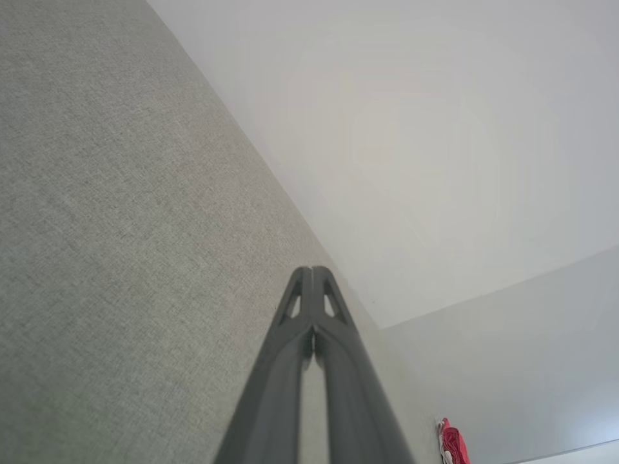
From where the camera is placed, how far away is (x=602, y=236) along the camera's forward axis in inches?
24.88

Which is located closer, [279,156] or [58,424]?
[58,424]

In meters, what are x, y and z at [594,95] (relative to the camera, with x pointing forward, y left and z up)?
(0.493, -0.465, 0.224)

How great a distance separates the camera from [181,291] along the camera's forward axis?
21.2 centimetres

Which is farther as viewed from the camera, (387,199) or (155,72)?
(387,199)

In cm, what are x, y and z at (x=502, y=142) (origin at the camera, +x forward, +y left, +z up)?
(58.3, -36.2, 16.7)

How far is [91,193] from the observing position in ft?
0.63

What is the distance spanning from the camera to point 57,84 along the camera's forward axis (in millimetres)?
210

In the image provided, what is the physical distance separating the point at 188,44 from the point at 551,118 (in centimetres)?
65.0

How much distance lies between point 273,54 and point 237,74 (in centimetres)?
7.8

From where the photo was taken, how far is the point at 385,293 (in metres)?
0.78

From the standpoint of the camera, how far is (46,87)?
0.662 ft

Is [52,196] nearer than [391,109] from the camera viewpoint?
Yes

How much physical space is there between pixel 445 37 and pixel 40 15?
525 millimetres

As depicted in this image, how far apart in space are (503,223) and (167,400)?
2.272ft

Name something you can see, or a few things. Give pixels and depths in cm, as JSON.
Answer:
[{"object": "garment", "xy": [452, 444], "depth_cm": 57.3}]

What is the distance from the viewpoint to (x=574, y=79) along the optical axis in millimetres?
490

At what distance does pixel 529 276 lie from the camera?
693mm
